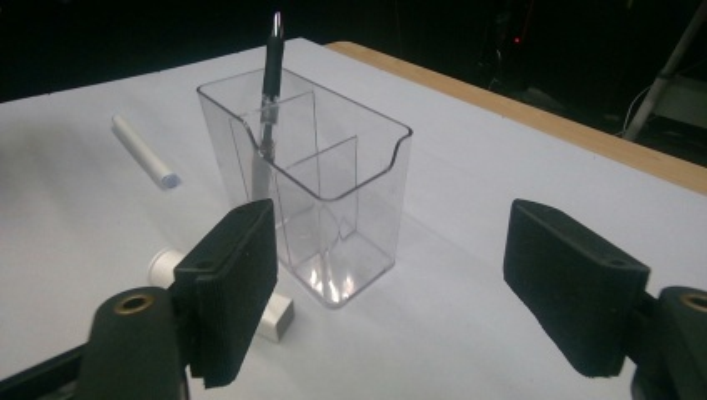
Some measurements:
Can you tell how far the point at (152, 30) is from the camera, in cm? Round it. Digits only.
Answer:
83
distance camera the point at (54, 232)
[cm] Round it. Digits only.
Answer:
26
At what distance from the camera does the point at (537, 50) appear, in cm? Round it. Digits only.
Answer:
176
